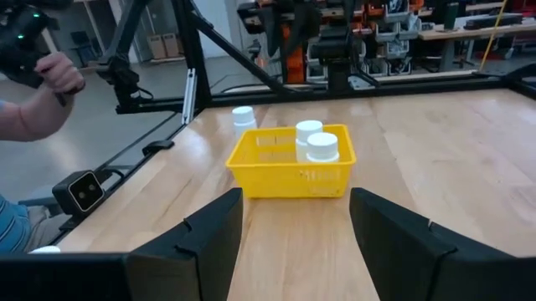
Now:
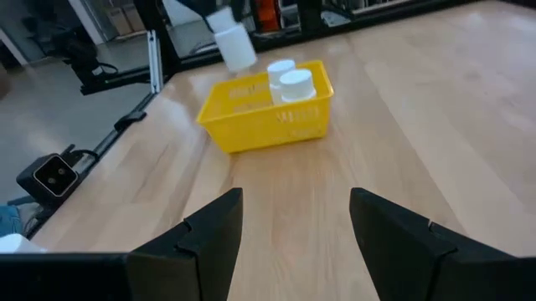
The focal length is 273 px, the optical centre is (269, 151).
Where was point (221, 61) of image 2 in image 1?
[249, 105]
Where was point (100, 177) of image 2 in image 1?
[124, 199]
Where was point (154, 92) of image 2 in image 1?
[183, 123]
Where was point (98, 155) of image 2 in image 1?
[124, 177]
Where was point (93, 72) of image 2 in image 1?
[131, 95]
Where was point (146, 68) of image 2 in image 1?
[180, 99]
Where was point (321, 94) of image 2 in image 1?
[343, 159]
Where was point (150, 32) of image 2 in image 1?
[190, 69]
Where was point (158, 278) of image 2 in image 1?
on the gripper
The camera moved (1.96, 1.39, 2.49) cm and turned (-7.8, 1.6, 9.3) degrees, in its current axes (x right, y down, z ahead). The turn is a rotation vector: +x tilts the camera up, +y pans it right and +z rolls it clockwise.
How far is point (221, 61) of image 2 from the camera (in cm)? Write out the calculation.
Match in image 1: (249, 105)
Lens distortion: small
With the camera's turn undone = (249, 105) rotated by (7.8, -1.6, -9.3) degrees = (230, 70)
Parallax in x = 230 - 221 = 9 px, too small to triangulate
Depth by eye ≈ 67.6 cm
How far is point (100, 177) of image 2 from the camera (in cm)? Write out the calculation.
Match in image 1: (124, 199)
Lens distortion: small
With the camera's turn undone = (124, 199) rotated by (7.8, -1.6, -9.3) degrees = (124, 185)
Parallax in x = 124 - 100 = 24 px
Pixels from centre = 124 - 269 = -145 px
Depth = (focal length · move right - pixels from centre · move ahead) / parallax = (273 · 1.96 - (-145) · 2.49) / 24 = (535.08 - (-361.05)) / 24 = 896.13 / 24 = 37.3 cm
